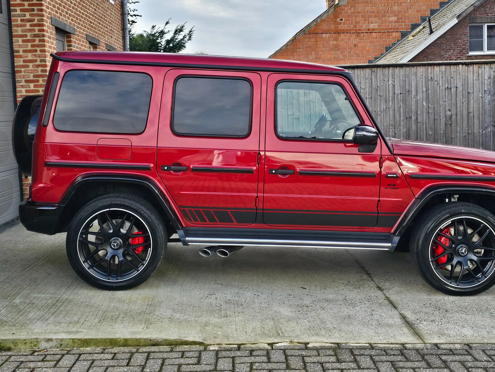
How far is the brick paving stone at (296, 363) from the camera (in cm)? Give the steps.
Edges: (288, 363), (303, 363)
Actual size ≈ 10.0 cm
Size in the image = 303 − 288 = 15 px
Focal length ≈ 500 px
Depth = focal length × actual size / size in the image = 500 × 10.0 / 15 = 333.3 cm
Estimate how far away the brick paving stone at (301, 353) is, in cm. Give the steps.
Edges: (285, 353), (318, 353)
Actual size ≈ 22.4 cm
Size in the image = 318 − 285 = 33 px
Depth = focal length × actual size / size in the image = 500 × 22.4 / 33 = 339.4 cm
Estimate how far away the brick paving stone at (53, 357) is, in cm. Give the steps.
Edges: (44, 358), (61, 358)
Actual size ≈ 11.3 cm
Size in the image = 61 − 44 = 17 px
Depth = focal length × actual size / size in the image = 500 × 11.3 / 17 = 332.4 cm
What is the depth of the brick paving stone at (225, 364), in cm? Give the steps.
Edges: (217, 364), (232, 364)
Actual size ≈ 10.0 cm
Size in the image = 232 − 217 = 15 px
Depth = focal length × actual size / size in the image = 500 × 10.0 / 15 = 333.3 cm
